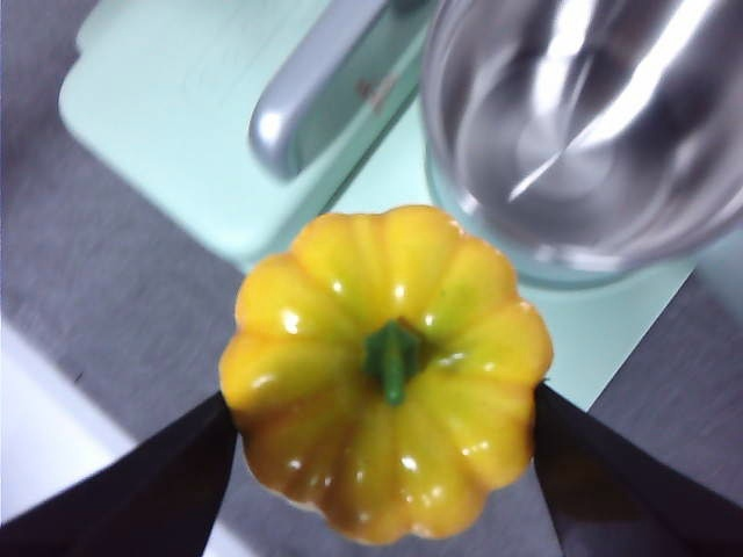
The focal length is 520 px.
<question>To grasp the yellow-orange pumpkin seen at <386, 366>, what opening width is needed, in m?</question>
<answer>I'd estimate 0.068 metres.</answer>
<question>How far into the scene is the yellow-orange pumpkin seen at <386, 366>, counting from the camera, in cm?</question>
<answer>9.9 centimetres, roughly.</answer>
